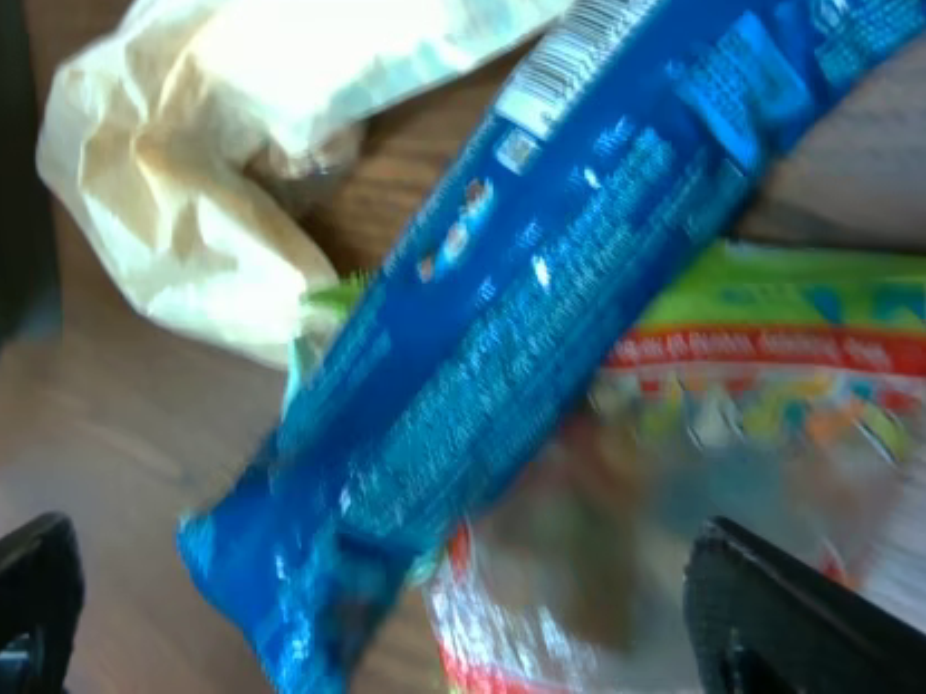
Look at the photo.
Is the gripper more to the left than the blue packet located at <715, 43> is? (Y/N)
Y.
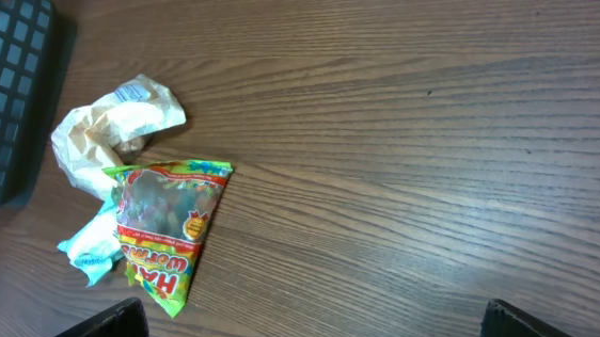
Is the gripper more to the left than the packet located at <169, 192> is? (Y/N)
N.
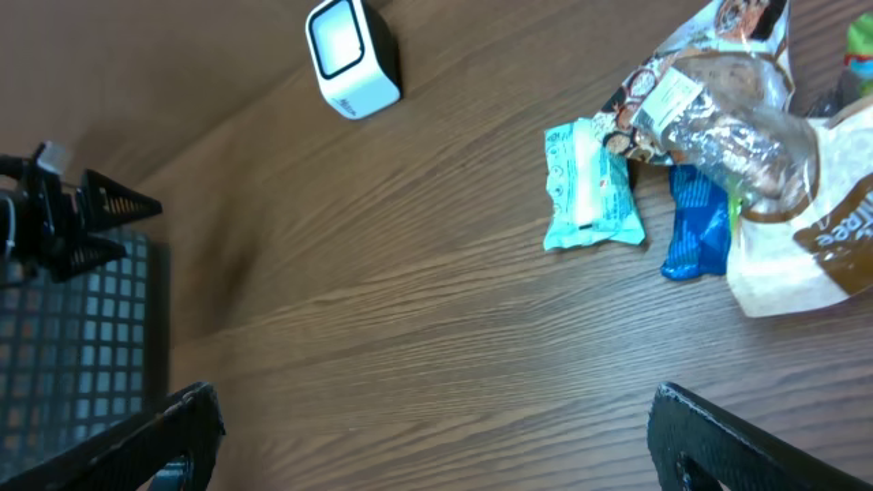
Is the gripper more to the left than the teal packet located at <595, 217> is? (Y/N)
Y.
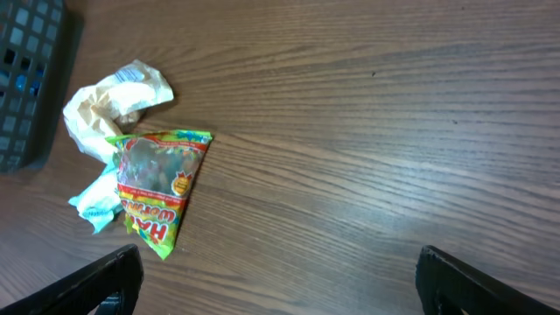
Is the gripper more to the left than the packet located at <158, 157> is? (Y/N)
N.
